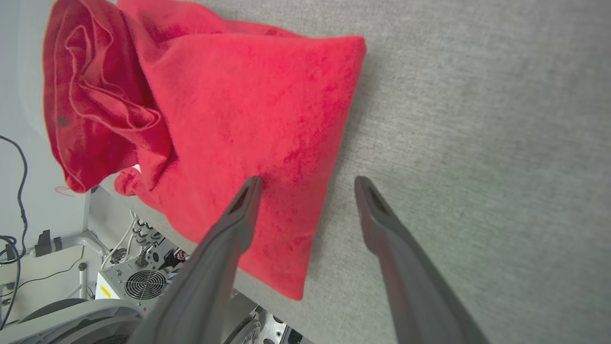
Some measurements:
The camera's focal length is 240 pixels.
<question>Distance of pixel (517, 27) from the lens (mm)? Just the number.</question>
<answer>93</answer>
<question>Please tell me the depth of pixel (323, 194) as seen from the camera. (Unit: mm) Just the number.</question>
<answer>127</answer>
<question>I'd like the distance from the camera to pixel (517, 213). (Unit: mm) Just the number.</question>
<answer>99</answer>
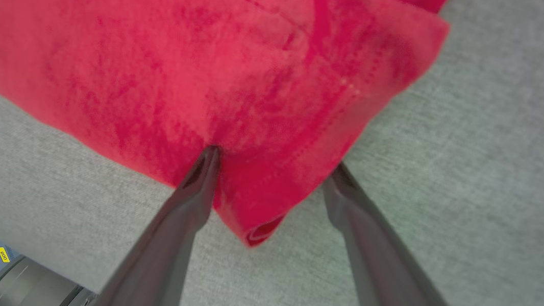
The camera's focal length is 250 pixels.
<question>Distance of pixel (501, 202) from the lens (mm)? Just the number.</question>
<answer>72</answer>
<question>Please tell me the depth of pixel (415, 165) as seen from the camera. (Unit: mm) Just the number.</question>
<answer>71</answer>
<question>I'd like the distance from the camera to pixel (496, 196). (Unit: mm) Just the number.</question>
<answer>71</answer>
